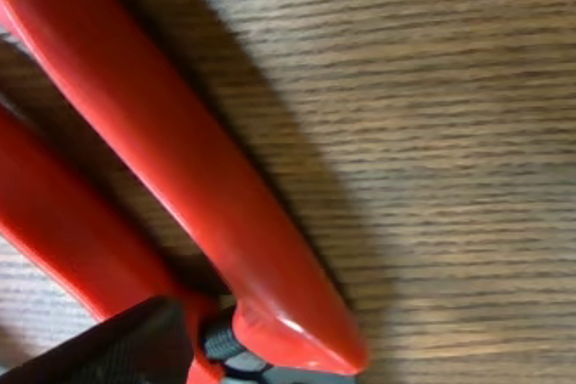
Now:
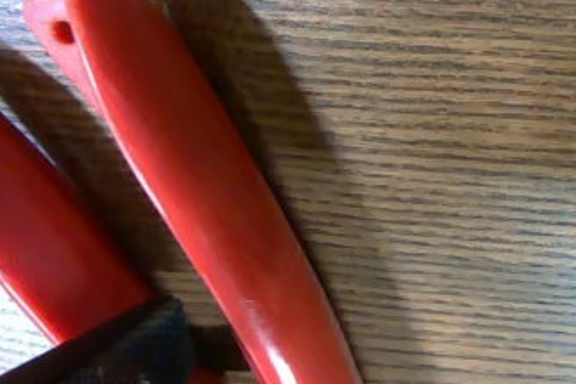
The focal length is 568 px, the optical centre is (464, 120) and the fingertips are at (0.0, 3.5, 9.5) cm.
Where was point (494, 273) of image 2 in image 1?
[431, 180]
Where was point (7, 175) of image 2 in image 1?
out of view
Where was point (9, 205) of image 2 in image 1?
out of view
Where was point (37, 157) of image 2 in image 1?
[2, 110]
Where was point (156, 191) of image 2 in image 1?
[113, 138]
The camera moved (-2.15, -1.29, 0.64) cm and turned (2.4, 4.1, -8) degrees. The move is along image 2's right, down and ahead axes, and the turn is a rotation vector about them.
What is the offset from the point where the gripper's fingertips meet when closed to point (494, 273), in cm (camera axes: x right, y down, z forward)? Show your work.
Match in image 1: (431, 180)
Lens distortion: small
With the camera's turn undone = (431, 180) rotated by (-2.4, -4.1, 8) degrees = (380, 197)
Disparity in x = 380 − 494 = -114 px
Pixels from centre = 380 − 464 = -84 px
Depth = (focal length × move right − pixels from centre × move ahead) ÷ disparity = (568 × (-2.15) − (-84) × 0.64) ÷ (-114) = (-1221.2 − (-53.76)) ÷ (-114) = -1167.44 ÷ (-114) = 10.2 cm
Right of the camera = (x − centre x) × depth ÷ focal length = (494 − 464) × 10.2 ÷ 568 = 0.5 cm
Down from the camera = (y − centre y) × depth ÷ focal length = (273 − 120) × 10.2 ÷ 568 = 2.7 cm
From the fingertips = (right, down, depth) − fingertips = (0.5, 2.7, 10.2) − (0.0, 3.5, 9.5) = (0.5, -0.8, 0.7) cm
Between the fingers? maybe
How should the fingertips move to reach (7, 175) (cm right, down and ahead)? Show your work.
Match in image 1: out of view, so can't triangulate
Depth by eye ≈ 8.5 cm
Right of the camera = (x − centre x) × depth ÷ focal length = (7 − 464) × 8.5 ÷ 568 = -6.8 cm
Down from the camera = (y − centre y) × depth ÷ focal length = (175 − 120) × 8.5 ÷ 568 = 0.8 cm
From the fingertips = (right, down, depth) − fingertips = (-6.8, 0.8, 8.5) − (0.0, 3.5, 9.5) = (-6.8, -2.7, -1.0) cm
Between the fingers? no
